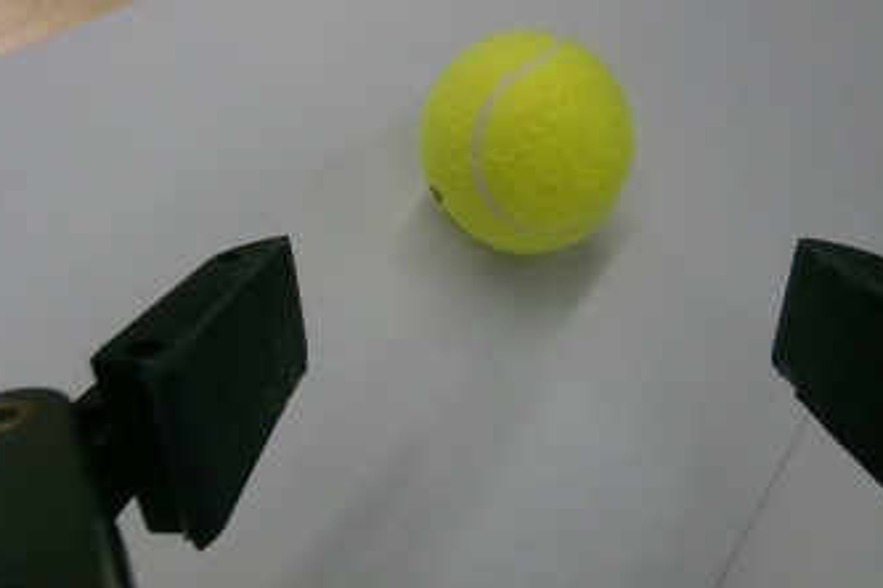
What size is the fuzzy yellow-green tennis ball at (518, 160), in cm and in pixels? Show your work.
True size ≈ 6.0 cm
Edge pixels: (491, 243), (559, 40)
Apparent size = √((559 − 491)² + (243 − 40)²) = 214 px
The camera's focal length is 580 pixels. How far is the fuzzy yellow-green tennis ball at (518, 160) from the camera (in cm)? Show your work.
Distance = focal length × true size / apparent size = 580 × 6.0 / 214 = 16.3 cm
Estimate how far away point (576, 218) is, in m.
0.166
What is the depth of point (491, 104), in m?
0.153
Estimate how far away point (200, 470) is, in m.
0.070
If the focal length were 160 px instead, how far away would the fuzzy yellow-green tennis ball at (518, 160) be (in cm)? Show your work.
Distance = focal length × true size / apparent size = 160 × 6.0 / 214 = 4.5 cm
